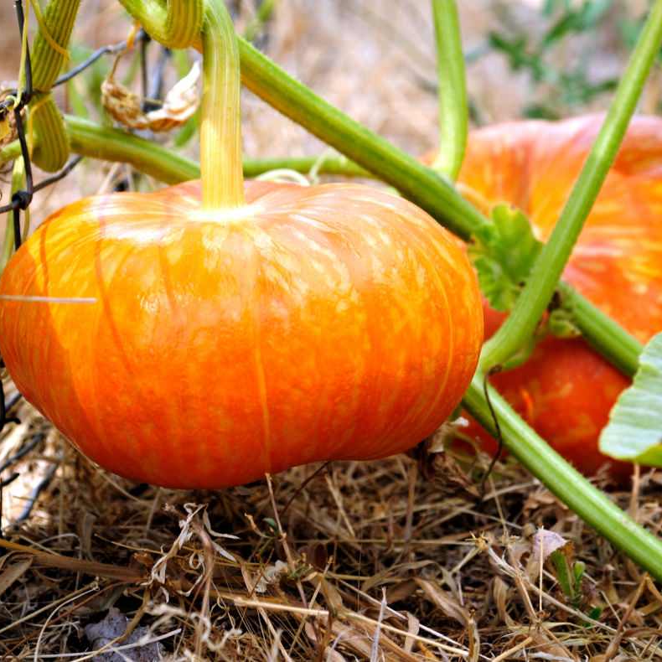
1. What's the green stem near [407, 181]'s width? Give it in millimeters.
16 mm
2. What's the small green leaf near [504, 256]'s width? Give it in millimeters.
31 mm
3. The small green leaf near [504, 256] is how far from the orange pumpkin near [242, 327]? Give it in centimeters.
19.1 cm
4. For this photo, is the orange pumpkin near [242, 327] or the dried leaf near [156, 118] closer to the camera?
the orange pumpkin
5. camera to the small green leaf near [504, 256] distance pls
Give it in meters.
0.725 m
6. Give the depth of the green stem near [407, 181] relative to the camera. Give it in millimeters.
728 mm
